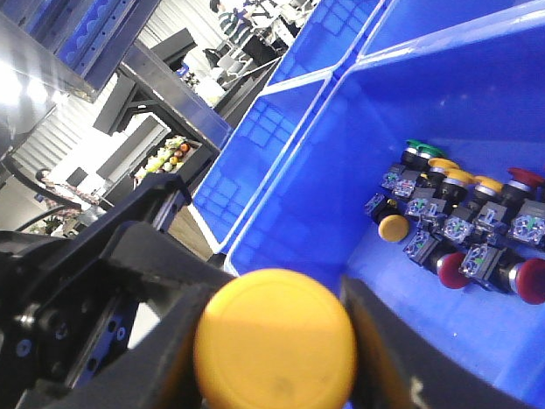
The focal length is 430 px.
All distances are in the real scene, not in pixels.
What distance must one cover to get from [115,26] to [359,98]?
1.707 ft

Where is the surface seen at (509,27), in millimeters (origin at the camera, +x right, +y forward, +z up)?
(184, 337, 137)

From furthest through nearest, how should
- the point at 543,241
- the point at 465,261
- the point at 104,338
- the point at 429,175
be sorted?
the point at 429,175 → the point at 465,261 → the point at 543,241 → the point at 104,338

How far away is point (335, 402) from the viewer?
0.281 ft

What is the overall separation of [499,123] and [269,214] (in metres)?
0.288

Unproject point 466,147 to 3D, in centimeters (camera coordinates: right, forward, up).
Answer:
(24.4, 54.7, 7.1)

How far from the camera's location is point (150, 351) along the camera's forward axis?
0.081m

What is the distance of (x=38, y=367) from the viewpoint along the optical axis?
0.469ft

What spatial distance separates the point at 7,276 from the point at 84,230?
38 millimetres

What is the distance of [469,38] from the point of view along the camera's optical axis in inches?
14.80

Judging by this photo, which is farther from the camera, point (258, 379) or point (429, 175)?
point (429, 175)

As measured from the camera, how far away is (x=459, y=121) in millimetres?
516

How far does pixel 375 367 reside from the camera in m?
0.084

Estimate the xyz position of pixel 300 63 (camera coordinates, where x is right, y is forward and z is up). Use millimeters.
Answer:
(66, 1009, 331)

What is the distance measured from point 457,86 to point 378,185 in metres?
0.197

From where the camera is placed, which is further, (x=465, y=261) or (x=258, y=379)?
(x=465, y=261)

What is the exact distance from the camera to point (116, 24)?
0.824m

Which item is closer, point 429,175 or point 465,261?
point 465,261

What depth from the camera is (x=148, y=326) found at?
0.580 ft

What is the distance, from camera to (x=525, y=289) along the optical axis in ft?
1.185

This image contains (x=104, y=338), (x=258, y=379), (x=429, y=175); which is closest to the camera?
(x=258, y=379)

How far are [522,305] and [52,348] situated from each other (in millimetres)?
378

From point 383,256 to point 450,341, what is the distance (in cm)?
16.0
